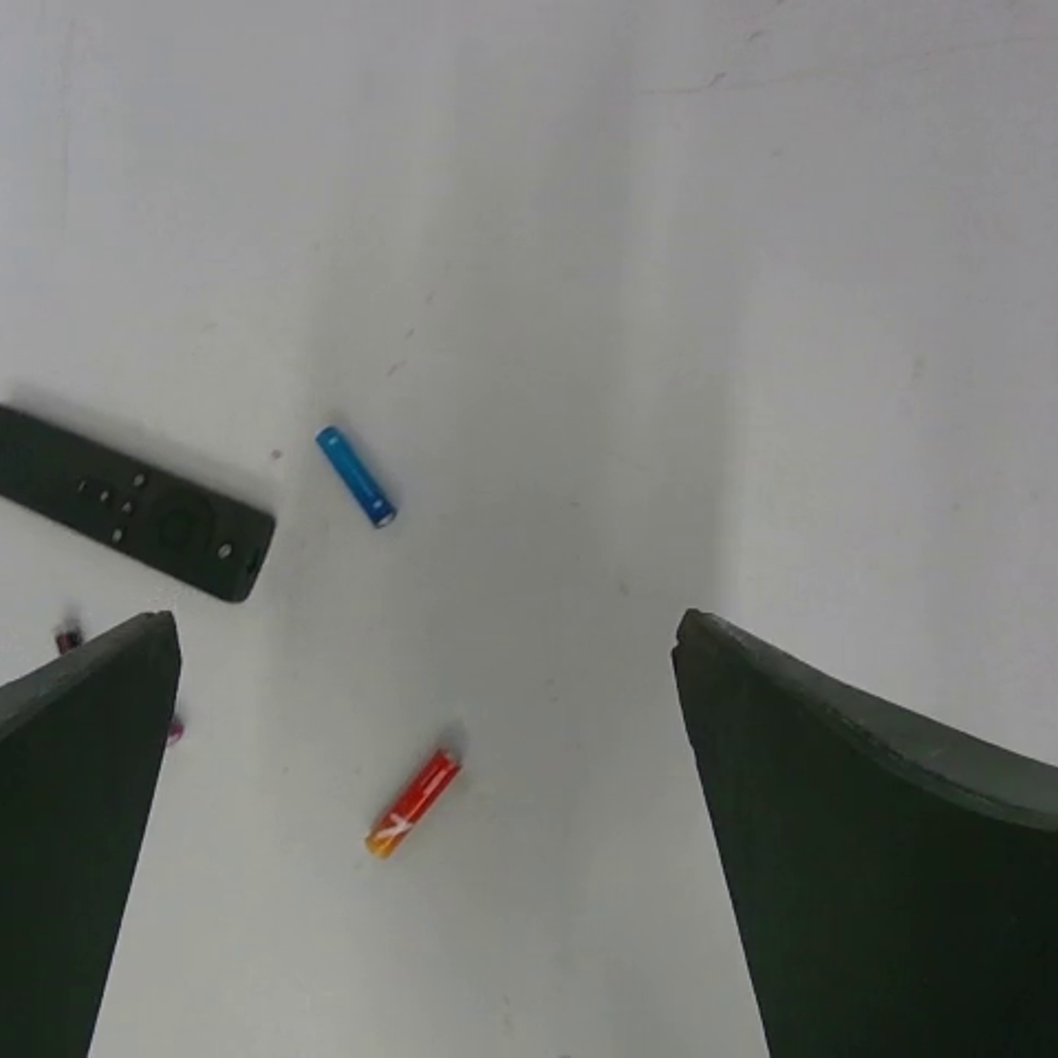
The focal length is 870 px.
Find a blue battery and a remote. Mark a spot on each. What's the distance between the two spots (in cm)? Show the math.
Blue battery: pixel (329, 439), depth ~ 32.5 cm
Remote: pixel (168, 523), depth ~ 33.7 cm
Gap in the image plane ~ 7.2 cm
Depth gap = 33.7 - 32.5 = 1.2 cm
Straight-line distance = sqrt(gap in the image plane**2 + depth gap**2) = sqrt(7.2**2 + 1.2**2) = 7.3 cm
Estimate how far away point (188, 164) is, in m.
0.377
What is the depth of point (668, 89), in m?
0.311
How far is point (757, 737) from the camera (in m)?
0.114
